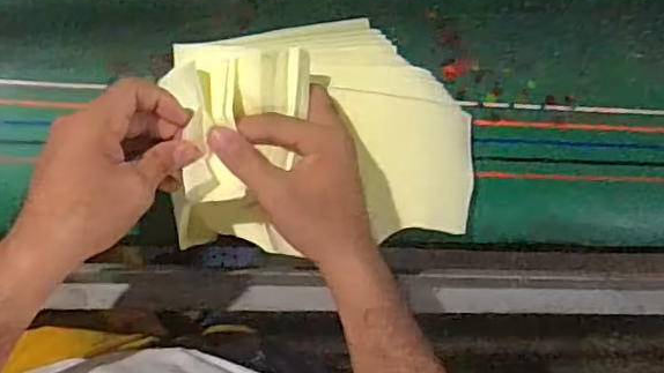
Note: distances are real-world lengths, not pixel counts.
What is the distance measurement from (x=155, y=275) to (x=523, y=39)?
0.479 meters

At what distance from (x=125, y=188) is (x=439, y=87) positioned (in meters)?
0.297

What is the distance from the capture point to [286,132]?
451 mm

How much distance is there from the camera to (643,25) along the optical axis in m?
0.626

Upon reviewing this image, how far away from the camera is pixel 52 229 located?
37.8cm

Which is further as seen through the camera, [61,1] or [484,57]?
[484,57]

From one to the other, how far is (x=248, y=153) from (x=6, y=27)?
0.797 ft

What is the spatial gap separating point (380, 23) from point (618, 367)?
0.880 m

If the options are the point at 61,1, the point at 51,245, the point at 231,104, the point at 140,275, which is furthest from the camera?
the point at 140,275

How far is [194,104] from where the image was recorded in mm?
445

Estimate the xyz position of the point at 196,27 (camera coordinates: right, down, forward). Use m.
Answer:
(-0.116, -0.135, 0.544)

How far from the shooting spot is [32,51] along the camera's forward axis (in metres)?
0.516

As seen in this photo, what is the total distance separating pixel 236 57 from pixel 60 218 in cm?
16.3

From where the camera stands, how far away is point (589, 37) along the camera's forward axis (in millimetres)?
611

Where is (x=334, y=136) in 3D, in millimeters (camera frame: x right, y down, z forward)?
(1, -34, 455)

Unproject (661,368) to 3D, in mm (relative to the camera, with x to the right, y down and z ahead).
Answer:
(510, 286, 1107)

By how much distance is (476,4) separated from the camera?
59.0cm

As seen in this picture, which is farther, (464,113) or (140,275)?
(140,275)

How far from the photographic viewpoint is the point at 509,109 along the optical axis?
0.603 metres

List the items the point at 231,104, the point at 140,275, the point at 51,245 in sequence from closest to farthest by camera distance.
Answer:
the point at 51,245 < the point at 231,104 < the point at 140,275

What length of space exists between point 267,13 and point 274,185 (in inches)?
7.28

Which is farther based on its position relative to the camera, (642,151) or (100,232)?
(642,151)

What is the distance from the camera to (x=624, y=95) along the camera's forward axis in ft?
2.081
